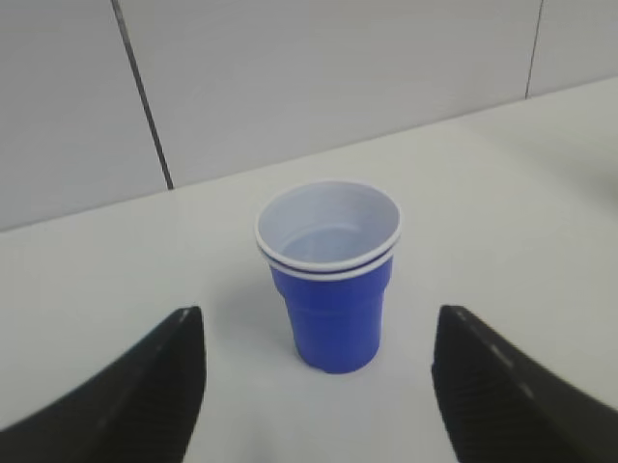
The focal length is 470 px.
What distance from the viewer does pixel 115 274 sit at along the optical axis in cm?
35.5

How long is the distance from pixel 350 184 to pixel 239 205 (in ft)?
0.57

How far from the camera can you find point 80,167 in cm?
40.5

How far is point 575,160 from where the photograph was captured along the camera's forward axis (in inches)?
16.77

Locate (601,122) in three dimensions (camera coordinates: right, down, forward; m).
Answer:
(0.293, -0.094, 0.481)

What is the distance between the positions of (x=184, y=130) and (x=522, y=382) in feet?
1.25

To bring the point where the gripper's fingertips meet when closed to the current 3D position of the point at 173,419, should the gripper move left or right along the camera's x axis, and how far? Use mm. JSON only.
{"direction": "left", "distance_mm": 30}

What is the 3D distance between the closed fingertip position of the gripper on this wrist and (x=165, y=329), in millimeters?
38

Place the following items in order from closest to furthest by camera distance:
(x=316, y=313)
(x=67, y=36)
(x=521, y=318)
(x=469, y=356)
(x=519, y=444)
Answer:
1. (x=519, y=444)
2. (x=469, y=356)
3. (x=316, y=313)
4. (x=521, y=318)
5. (x=67, y=36)

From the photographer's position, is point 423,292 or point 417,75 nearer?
point 423,292

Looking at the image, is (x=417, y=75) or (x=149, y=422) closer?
(x=149, y=422)

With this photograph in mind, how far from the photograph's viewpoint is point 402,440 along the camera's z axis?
0.23 meters

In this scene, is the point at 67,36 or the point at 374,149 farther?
the point at 374,149

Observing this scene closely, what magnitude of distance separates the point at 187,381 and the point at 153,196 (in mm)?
359

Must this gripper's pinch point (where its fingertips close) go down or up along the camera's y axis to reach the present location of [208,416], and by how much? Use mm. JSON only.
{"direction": "down", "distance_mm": 74}

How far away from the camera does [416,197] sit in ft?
1.32

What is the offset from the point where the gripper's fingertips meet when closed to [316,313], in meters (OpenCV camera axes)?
(0.001, 0.016, 0.112)

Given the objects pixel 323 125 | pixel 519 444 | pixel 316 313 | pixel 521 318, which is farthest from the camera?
pixel 323 125

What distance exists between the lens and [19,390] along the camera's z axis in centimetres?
27.7

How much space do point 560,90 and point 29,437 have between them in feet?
2.02

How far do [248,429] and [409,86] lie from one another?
0.36 m

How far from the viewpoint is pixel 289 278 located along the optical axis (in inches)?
8.80

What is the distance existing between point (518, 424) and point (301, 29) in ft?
1.27

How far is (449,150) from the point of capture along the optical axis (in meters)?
0.46

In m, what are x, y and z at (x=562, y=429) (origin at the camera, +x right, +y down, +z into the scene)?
(0.036, 0.030, 0.067)

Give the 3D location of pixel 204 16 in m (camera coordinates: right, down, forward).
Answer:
(-0.082, -0.156, 0.375)

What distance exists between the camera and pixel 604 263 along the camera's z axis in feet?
1.04
